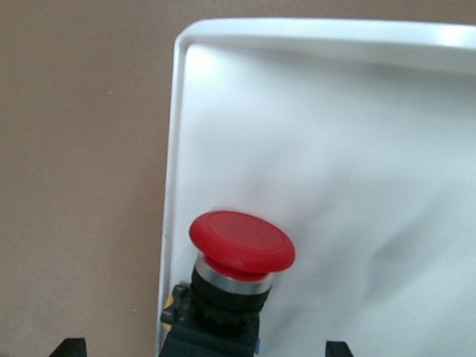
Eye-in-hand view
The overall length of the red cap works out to 3.9 centimeters.
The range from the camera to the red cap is 14.3 centimeters.
